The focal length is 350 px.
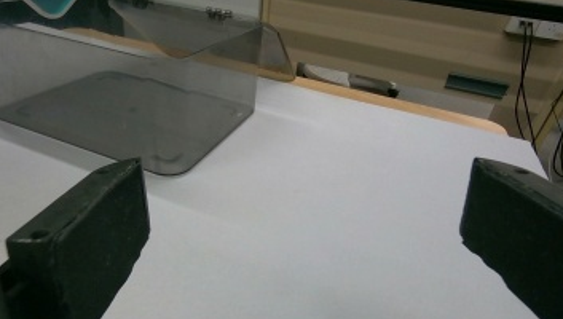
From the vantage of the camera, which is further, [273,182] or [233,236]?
[273,182]

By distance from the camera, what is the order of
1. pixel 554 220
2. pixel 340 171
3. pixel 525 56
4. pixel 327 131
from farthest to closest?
pixel 525 56 → pixel 327 131 → pixel 340 171 → pixel 554 220

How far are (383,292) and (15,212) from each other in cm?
24.4

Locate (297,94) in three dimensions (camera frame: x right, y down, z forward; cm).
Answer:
(2.1, -8.4, 45.1)

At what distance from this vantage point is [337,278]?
21.4 cm

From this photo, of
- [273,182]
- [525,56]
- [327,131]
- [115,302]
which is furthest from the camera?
[525,56]

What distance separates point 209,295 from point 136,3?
0.354 meters

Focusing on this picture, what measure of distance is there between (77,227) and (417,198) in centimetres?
27.7

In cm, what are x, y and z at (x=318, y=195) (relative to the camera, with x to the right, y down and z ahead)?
(2.9, 2.9, 28.2)

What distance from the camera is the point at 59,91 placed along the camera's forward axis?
0.271m

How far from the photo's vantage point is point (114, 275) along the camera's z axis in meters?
0.075

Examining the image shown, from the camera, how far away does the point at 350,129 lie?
386 mm

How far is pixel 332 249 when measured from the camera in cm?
23.4

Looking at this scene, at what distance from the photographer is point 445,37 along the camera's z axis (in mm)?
1272

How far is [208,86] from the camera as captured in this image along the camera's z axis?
273mm

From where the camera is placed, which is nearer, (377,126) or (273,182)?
(273,182)

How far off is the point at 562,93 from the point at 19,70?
1.533 metres

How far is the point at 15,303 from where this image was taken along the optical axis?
2.18 inches

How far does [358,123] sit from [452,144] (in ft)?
0.340

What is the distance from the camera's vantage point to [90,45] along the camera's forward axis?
0.236 m

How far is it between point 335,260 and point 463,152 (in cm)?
22.5

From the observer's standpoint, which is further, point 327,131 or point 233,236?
point 327,131

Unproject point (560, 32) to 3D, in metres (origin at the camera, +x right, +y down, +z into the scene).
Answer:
(0.911, -0.415, 1.135)
